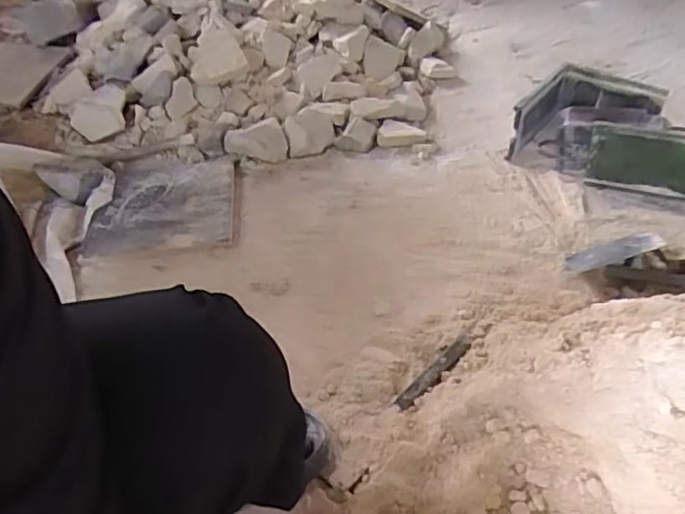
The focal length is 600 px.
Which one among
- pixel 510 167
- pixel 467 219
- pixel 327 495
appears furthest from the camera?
pixel 510 167

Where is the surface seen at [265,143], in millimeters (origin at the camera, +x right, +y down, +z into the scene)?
(-141, -209, 1110)

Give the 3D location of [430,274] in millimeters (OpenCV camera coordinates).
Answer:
(138, 28, 940)

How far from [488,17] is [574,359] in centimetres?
115.0

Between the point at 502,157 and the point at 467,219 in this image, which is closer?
the point at 467,219

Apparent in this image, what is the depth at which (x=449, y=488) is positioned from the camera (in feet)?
2.18

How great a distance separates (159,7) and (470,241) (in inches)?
33.82

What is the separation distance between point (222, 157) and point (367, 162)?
0.27 m

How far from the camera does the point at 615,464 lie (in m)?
0.65

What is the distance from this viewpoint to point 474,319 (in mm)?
837

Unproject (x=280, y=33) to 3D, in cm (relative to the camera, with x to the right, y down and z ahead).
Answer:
(-13.2, -47.5, 127.9)

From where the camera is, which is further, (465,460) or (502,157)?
(502,157)

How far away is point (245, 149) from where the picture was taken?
3.666ft

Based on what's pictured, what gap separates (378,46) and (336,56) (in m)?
0.09

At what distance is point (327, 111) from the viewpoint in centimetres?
118.8

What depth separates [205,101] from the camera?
121.1 cm

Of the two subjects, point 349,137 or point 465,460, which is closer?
point 465,460

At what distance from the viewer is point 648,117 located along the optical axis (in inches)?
43.90

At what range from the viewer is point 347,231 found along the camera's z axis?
3.325 ft

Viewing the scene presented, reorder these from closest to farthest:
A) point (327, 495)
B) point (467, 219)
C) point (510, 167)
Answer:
point (327, 495)
point (467, 219)
point (510, 167)

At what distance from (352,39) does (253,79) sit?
238mm

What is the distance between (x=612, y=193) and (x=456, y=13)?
2.464ft

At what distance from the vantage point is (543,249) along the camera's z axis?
95.7 cm
